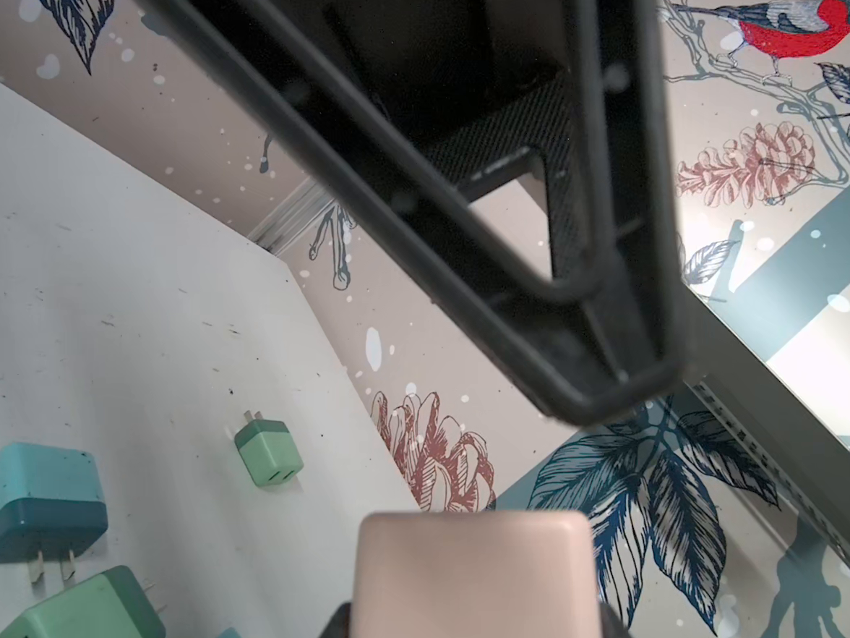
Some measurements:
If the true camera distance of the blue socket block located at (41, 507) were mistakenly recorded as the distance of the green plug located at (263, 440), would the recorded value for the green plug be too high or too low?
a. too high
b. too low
b. too low
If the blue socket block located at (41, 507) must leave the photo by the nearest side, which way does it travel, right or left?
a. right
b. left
b. left
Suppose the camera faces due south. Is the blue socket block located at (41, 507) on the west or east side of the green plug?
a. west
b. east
b. east
